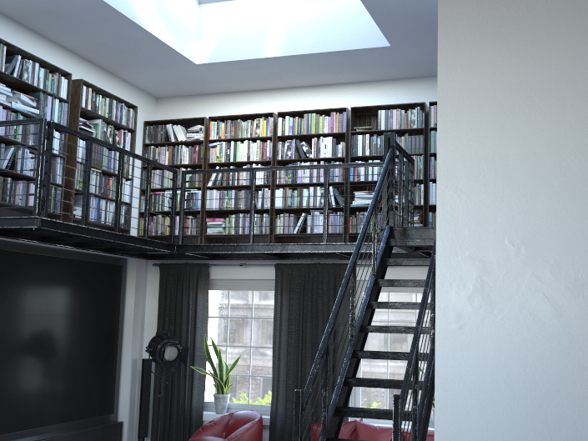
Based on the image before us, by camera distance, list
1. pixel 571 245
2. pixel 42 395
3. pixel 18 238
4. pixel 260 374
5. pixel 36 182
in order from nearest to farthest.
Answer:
1. pixel 571 245
2. pixel 36 182
3. pixel 18 238
4. pixel 42 395
5. pixel 260 374

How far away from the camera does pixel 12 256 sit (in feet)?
24.2

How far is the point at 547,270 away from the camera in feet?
10.8

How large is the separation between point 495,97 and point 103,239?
450 cm

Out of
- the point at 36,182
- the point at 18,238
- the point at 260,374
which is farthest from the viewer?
the point at 260,374

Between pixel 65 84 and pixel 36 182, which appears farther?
pixel 65 84

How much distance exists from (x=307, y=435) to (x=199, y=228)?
107 inches

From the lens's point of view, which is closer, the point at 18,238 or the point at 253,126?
the point at 18,238

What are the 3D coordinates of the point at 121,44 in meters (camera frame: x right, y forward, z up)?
(-1.79, 7.81, 1.83)

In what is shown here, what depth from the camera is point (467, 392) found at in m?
3.34

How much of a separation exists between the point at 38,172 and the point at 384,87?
162 inches

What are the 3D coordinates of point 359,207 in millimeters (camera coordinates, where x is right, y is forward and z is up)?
(740, 8255, 140)

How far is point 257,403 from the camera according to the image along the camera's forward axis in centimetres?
877

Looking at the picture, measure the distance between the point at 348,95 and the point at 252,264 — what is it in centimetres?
230

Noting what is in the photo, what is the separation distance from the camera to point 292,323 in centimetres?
847

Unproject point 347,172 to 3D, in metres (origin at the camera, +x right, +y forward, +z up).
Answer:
(0.61, 8.37, 0.54)

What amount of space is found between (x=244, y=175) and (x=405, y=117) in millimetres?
2025

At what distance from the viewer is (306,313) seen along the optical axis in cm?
845

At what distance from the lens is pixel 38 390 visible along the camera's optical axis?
7.68 m

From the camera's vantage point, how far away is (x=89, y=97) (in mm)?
7948

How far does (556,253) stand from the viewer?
3277 mm

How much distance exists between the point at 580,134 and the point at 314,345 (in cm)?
549

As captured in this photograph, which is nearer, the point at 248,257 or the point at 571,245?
the point at 571,245
